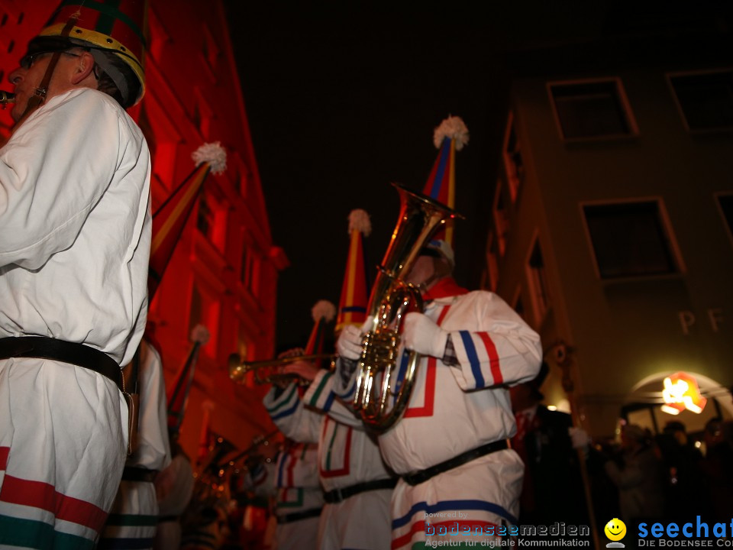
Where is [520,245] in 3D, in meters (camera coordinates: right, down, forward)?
(4.16, -0.79, 14.40)

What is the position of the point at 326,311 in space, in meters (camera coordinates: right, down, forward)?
(-0.47, 0.43, 6.26)

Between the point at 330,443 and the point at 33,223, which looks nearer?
the point at 33,223

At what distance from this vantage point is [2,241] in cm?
123

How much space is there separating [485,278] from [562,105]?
10.6 metres

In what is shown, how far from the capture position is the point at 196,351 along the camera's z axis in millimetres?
5667

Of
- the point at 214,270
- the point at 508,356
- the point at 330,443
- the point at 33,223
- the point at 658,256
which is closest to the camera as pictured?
the point at 33,223

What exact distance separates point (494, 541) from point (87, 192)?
6.75 feet

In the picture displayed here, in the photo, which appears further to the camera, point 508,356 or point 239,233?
point 239,233

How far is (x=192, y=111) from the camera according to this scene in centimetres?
1340

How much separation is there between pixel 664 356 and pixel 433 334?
28.9 ft

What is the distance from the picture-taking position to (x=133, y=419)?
161cm

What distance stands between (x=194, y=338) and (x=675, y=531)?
571 cm

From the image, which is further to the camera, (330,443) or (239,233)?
(239,233)

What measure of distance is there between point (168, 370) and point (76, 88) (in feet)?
31.8

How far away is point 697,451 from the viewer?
20.8 ft

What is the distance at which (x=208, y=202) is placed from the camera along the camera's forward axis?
585 inches

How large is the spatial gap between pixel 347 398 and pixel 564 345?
5.19 meters

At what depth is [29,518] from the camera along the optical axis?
1170 mm

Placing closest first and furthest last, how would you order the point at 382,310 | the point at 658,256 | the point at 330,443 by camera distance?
1. the point at 382,310
2. the point at 330,443
3. the point at 658,256

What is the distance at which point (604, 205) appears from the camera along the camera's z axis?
11.3 m

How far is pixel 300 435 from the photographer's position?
501 centimetres

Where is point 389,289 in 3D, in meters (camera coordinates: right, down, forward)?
(0.14, 0.09, 3.23)
